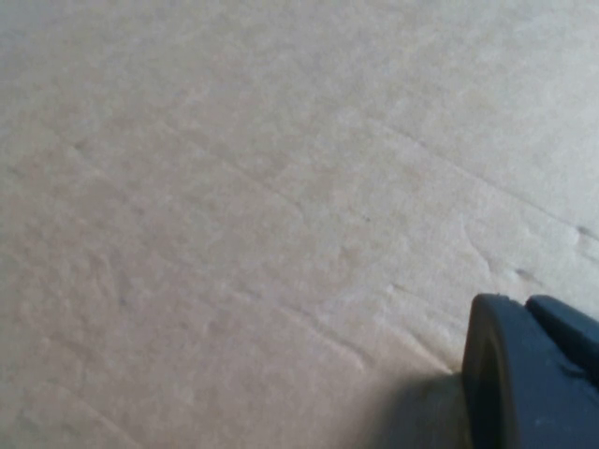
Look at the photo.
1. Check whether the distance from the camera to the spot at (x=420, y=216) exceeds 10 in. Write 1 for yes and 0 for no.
0
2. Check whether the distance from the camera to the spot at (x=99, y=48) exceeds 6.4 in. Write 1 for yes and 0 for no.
1
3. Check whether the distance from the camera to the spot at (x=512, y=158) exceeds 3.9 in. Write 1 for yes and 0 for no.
1
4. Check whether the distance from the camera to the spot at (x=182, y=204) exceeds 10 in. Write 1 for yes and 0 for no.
0
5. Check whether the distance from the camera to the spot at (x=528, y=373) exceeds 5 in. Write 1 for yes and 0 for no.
0
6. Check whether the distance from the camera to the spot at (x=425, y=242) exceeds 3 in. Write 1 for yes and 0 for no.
1
